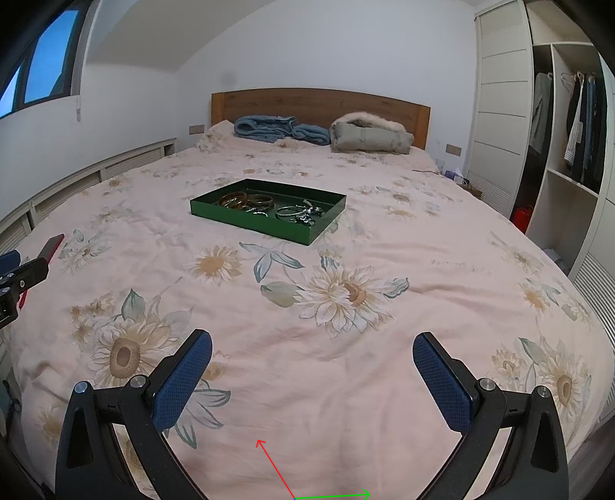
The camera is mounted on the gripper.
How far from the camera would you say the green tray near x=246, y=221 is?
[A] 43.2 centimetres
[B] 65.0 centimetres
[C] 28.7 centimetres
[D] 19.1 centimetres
[A] 43.2 centimetres
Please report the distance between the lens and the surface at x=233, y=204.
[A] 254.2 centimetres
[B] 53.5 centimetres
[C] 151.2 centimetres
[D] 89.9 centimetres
[B] 53.5 centimetres
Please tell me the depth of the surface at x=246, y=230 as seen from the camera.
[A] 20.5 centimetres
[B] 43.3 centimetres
[B] 43.3 centimetres
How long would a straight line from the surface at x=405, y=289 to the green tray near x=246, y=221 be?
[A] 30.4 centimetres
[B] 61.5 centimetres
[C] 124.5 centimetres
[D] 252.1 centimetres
[A] 30.4 centimetres
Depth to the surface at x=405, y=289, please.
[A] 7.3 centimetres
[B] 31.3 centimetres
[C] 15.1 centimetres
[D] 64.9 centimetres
[B] 31.3 centimetres
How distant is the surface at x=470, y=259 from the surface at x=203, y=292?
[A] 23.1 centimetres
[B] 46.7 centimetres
[B] 46.7 centimetres
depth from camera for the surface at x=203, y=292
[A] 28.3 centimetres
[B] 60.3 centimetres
[A] 28.3 centimetres
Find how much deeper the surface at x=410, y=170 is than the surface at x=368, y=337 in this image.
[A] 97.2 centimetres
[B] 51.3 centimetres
[A] 97.2 centimetres
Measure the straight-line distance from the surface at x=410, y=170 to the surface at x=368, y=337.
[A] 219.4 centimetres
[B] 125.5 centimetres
[B] 125.5 centimetres
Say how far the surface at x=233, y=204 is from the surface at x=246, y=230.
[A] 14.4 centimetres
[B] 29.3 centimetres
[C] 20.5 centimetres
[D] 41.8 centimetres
[A] 14.4 centimetres
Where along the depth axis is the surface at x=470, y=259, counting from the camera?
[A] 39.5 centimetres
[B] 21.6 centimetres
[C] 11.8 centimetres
[A] 39.5 centimetres
